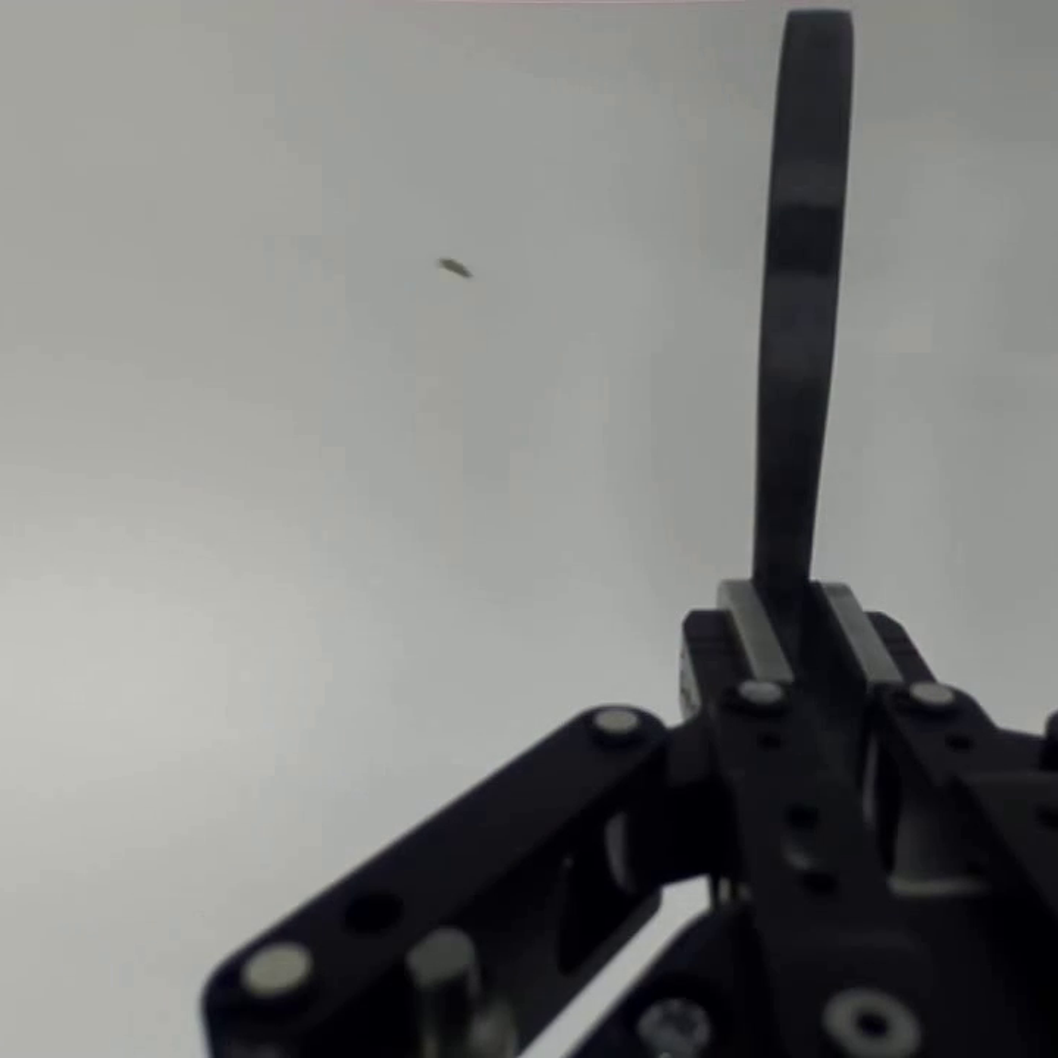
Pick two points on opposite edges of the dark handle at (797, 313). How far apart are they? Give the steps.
Real size ~ 1.1 cm
Edge pixels: (761, 311), (836, 316)
Apparent size = sqrt((836 - 761)**2 + (316 - 311)**2) = 75 px
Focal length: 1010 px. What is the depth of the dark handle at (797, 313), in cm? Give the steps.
Distance = focal length * real size / apparent size = 1010 * 1.1 / 75 = 14.8 cm
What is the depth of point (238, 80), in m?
0.221
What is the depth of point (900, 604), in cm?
23.5
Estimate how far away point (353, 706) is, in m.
0.275
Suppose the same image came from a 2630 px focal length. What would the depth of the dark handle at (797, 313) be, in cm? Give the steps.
Distance = focal length * real size / apparent size = 2630 * 1.1 / 75 = 38.6 cm
